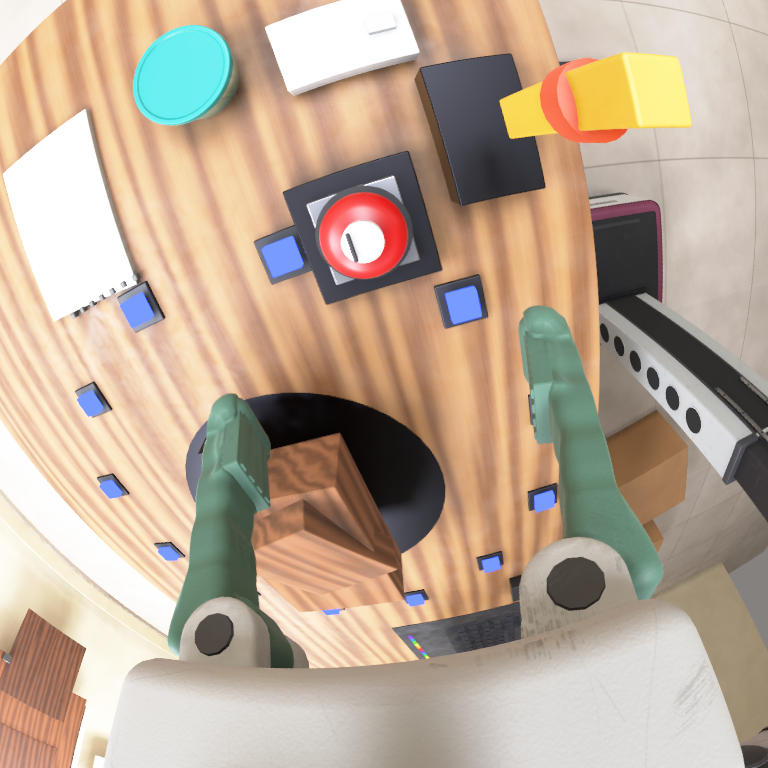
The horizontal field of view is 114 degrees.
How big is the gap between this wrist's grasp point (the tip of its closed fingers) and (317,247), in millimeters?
280

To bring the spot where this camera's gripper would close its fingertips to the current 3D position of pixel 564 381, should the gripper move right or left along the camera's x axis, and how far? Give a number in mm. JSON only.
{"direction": "right", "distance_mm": 46}

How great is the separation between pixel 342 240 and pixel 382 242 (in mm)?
33

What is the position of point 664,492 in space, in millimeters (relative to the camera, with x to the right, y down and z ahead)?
(1315, 509, 1424)

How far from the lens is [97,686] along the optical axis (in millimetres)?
1947

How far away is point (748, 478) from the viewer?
0.443 m

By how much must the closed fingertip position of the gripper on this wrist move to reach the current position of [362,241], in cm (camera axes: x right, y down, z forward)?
(-1.7, -11.6, 16.3)

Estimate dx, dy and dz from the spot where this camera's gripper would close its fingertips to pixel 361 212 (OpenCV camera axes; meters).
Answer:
(-0.019, -0.145, 0.168)

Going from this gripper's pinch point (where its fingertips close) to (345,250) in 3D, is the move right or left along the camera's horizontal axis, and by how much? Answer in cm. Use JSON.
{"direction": "left", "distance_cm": 3.2}

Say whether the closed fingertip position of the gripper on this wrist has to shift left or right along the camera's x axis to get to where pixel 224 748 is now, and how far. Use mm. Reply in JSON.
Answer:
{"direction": "left", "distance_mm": 20}

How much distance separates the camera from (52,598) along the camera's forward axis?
6.526ft

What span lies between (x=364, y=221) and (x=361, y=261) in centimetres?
3.4

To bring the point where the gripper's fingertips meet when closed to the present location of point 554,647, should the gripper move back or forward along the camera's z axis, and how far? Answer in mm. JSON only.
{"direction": "back", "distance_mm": 102}

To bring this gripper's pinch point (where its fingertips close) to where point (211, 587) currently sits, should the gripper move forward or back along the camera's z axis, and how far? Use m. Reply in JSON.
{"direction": "back", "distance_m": 0.066}

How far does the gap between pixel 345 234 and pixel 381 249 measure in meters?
0.033

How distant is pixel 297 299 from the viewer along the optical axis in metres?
0.427

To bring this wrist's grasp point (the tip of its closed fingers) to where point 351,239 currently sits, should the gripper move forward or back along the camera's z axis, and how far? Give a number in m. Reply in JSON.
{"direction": "forward", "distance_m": 0.158}

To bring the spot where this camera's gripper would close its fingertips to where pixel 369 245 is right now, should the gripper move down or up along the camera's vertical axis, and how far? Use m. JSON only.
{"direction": "up", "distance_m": 0.113}

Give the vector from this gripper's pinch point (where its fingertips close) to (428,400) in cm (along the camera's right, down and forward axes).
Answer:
(5.9, 2.2, 37.0)

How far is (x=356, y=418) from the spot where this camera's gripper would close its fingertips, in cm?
38.6
